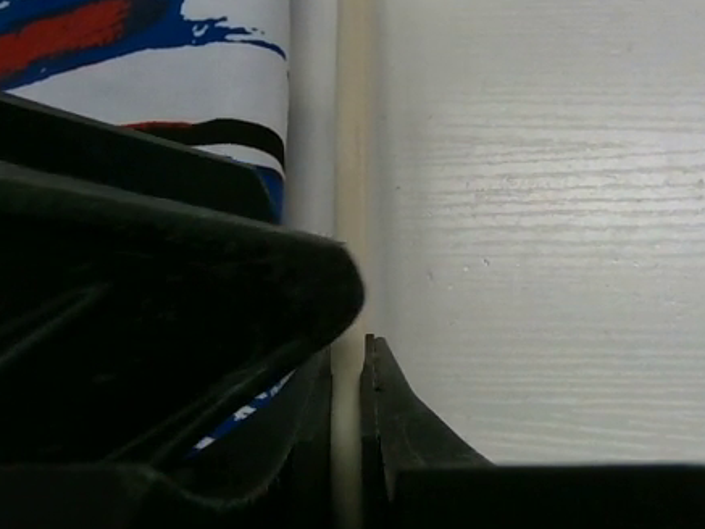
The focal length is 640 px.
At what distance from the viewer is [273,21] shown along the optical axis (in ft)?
0.75

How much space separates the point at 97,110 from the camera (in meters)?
0.23

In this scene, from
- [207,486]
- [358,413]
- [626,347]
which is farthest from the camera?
[626,347]

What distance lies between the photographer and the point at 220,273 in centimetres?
8.3

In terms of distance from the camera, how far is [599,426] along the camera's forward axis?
0.714 feet

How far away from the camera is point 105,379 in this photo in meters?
0.08

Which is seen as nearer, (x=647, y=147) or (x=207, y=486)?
(x=207, y=486)

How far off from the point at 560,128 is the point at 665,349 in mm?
89

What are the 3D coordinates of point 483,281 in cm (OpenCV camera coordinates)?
(4.8, 0.6, 23.5)

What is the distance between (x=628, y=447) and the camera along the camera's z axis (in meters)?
0.21

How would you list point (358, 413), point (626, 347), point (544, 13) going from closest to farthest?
point (358, 413) < point (626, 347) < point (544, 13)

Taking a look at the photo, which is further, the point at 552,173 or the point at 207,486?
the point at 552,173

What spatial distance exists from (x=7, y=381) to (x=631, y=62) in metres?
0.24

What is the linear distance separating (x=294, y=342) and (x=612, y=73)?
19.9 cm

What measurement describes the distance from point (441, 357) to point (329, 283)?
150 mm

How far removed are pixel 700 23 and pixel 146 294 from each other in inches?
9.42

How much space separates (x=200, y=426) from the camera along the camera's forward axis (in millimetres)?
88

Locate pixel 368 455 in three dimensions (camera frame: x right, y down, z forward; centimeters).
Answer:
(0.2, 2.5, 8.2)

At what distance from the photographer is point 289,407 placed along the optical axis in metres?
0.10

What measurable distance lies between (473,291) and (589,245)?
0.148ft

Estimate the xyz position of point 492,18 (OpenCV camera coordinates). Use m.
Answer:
(0.056, -0.098, 0.252)

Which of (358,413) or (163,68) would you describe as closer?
(358,413)

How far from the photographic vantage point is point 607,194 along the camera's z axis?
0.757 feet
